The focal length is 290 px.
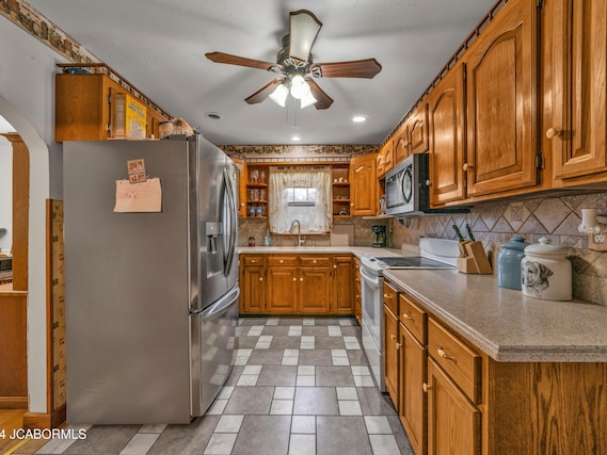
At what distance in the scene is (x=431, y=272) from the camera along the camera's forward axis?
190 centimetres

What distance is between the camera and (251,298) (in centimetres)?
380

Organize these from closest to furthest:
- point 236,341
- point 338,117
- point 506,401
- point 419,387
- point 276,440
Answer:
point 506,401 < point 419,387 < point 276,440 < point 236,341 < point 338,117

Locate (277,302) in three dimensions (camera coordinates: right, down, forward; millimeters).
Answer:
(-333, 990, 3796)

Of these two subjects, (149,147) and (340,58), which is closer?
(149,147)

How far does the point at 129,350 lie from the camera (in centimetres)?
173

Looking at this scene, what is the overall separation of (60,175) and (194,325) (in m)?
1.27

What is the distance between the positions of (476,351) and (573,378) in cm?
24

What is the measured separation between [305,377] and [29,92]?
260 centimetres

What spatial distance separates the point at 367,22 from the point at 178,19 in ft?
3.76

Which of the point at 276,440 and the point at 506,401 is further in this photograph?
the point at 276,440

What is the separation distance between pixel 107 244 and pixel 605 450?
230cm

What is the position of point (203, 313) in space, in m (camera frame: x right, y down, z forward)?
(-0.62, 0.54, 1.79)

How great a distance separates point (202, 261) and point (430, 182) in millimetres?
1618

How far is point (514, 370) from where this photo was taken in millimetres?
802

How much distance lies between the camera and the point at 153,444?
160cm

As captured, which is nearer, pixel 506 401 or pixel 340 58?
pixel 506 401

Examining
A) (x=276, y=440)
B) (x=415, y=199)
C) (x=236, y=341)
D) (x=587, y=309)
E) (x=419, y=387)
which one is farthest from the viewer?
(x=236, y=341)

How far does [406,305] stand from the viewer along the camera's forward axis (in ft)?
5.03

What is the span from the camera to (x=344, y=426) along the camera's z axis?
173cm

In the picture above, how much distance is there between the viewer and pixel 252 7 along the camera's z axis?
1631mm

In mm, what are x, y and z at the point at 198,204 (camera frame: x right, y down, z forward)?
(-631, -142, 1747)

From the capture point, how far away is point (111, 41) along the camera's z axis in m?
1.93
